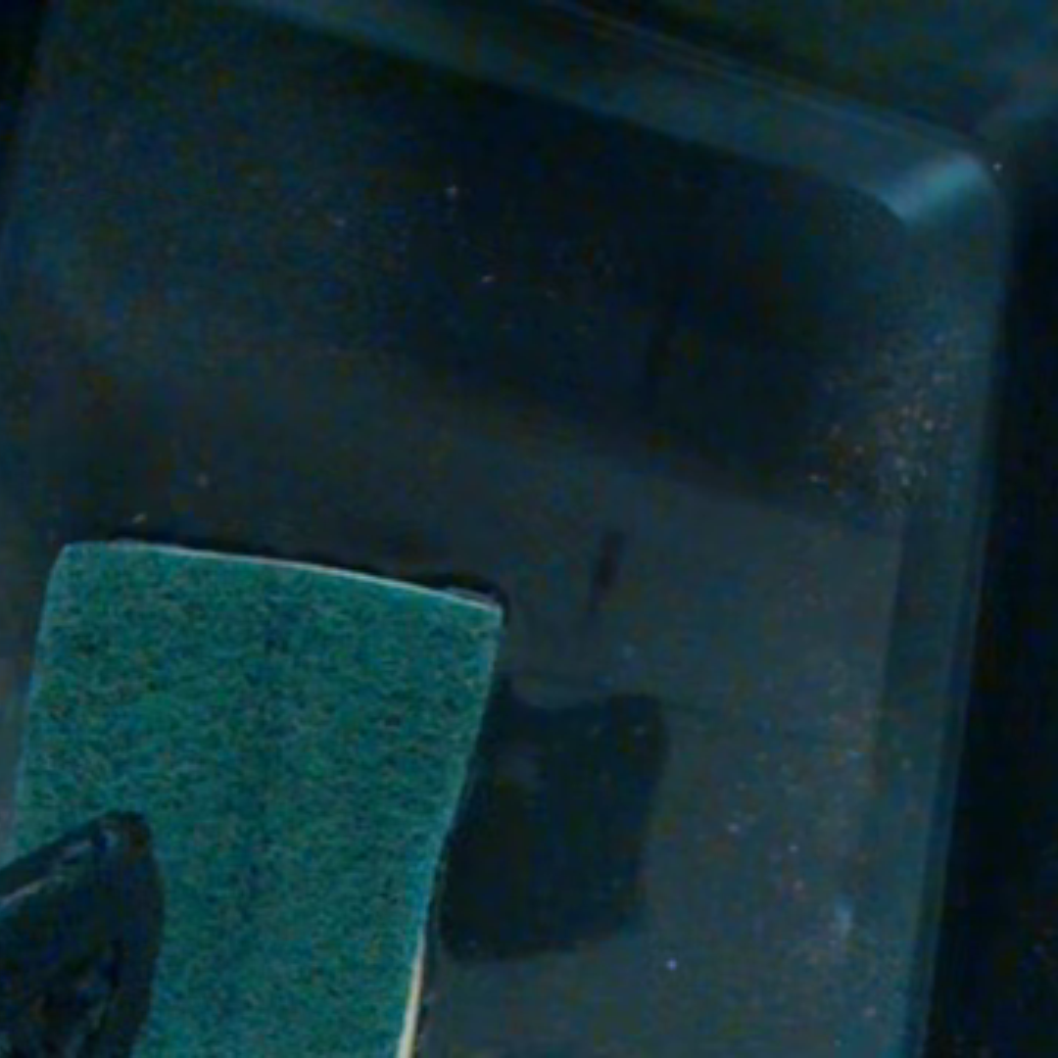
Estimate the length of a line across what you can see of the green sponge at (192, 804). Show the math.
Real span ≈ 5.3 cm
Opposite edges: (21, 778), (442, 843)
Apparent span = sqrt((442 - 21)^2 + (843 - 778)^2) = 426 px
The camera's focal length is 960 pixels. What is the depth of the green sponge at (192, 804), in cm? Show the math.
Depth = focal length * real span / apparent span = 960 * 5.3 / 426 = 11.9 cm
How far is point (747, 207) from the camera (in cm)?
17.3
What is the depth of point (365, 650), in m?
0.125
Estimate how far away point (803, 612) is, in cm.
16.9
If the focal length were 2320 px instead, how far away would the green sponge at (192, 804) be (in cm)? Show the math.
Depth = focal length * real span / apparent span = 2320 * 5.3 / 426 = 28.9 cm
